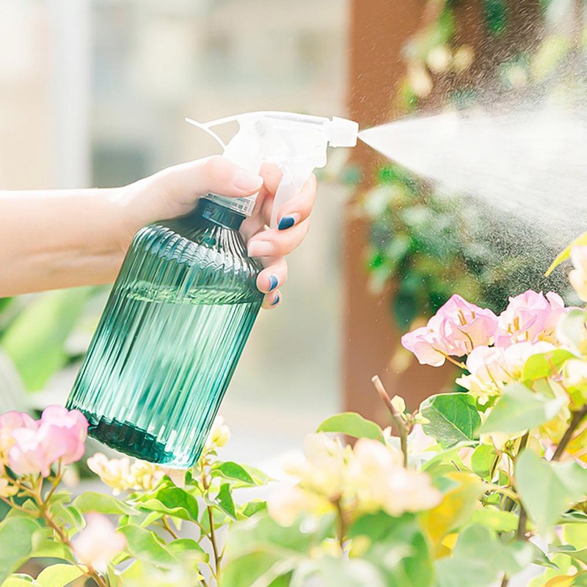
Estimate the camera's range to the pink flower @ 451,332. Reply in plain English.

Its depth is about 655 millimeters.

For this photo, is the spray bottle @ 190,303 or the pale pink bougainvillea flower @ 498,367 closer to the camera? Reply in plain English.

The pale pink bougainvillea flower is in front.

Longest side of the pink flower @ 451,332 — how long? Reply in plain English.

49 millimeters or so.

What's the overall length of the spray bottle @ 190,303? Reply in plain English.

Roughly 225 millimeters.

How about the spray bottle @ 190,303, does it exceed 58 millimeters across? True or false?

True

